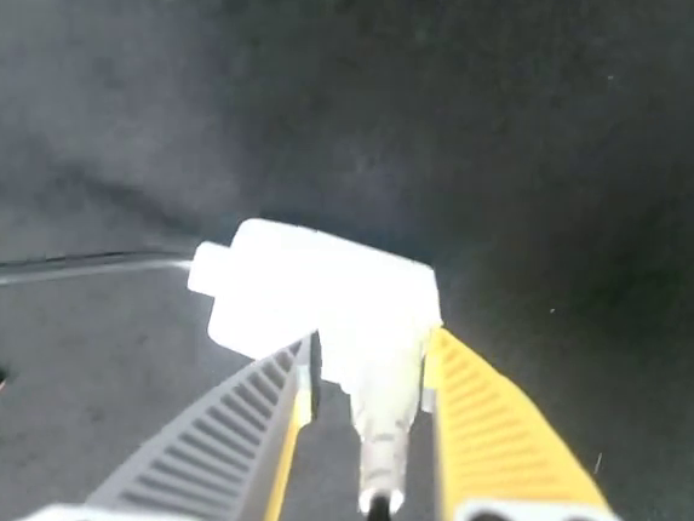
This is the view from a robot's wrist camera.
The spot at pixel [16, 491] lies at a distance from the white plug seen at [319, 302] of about 125 mm.
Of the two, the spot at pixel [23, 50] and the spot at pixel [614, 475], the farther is the spot at pixel [614, 475].
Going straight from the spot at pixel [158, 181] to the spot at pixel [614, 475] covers 160 mm.
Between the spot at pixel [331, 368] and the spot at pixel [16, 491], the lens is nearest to the spot at pixel [331, 368].
